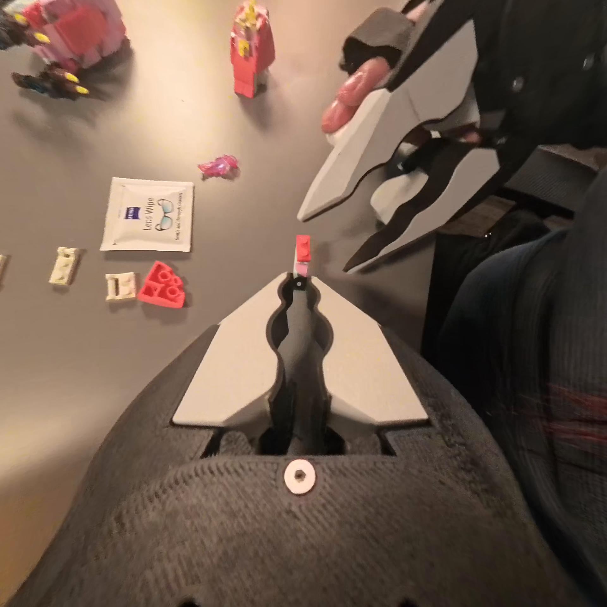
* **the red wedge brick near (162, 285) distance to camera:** 15 centimeters.
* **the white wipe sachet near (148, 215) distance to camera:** 17 centimeters.
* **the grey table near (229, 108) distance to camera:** 20 centimeters.
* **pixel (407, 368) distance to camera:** 8 centimeters.
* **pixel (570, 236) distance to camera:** 18 centimeters.
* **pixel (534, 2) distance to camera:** 10 centimeters.
